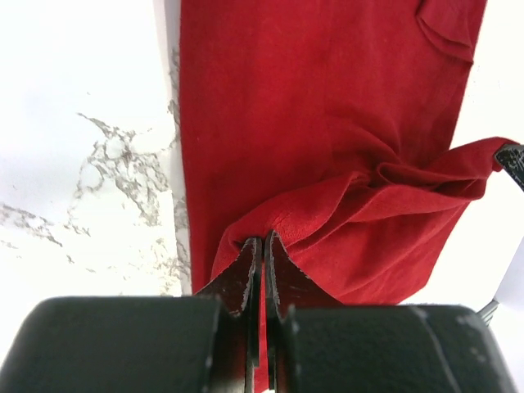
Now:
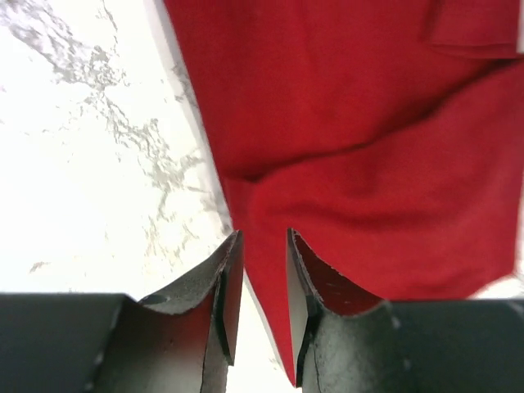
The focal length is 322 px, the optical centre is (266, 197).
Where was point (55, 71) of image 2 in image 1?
[140, 216]
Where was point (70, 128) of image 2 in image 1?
[134, 264]
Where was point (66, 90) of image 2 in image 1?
[144, 232]
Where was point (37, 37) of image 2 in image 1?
[136, 187]
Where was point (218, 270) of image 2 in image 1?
on the gripper
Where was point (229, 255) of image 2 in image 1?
on the gripper
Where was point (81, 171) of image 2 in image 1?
hidden
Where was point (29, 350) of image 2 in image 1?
on the gripper
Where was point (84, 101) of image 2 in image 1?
[156, 240]
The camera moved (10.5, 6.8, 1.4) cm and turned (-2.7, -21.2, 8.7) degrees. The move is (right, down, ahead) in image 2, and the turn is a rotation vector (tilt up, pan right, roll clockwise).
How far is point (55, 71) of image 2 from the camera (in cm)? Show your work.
In image 1: (140, 216)
Lens distortion: small
Without the rotation = (140, 216) rotated by (2.7, 21.2, -8.7) degrees = (268, 209)
Shift in x = 268 - 55 = 213 px
Pixels from centre = 268 - 266 = 2 px
Depth = (focal length * move right - pixels from centre * move ahead) / shift = (322 * 10.5 - 2 * 1.4) / 213 = (3381 - 2.8) / 213 = 3378.2 / 213 = 15.9 cm
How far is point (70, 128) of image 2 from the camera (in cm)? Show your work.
In image 1: (134, 264)
Lens distortion: small
Without the rotation = (134, 264) rotated by (2.7, 21.2, -8.7) degrees = (269, 253)
Shift in x = 269 - 70 = 199 px
Pixels from centre = 269 - 266 = 3 px
Depth = (focal length * move right - pixels from centre * move ahead) / shift = (322 * 10.5 - 3 * 1.4) / 199 = (3381 - 4.2) / 199 = 3376.8 / 199 = 17.0 cm
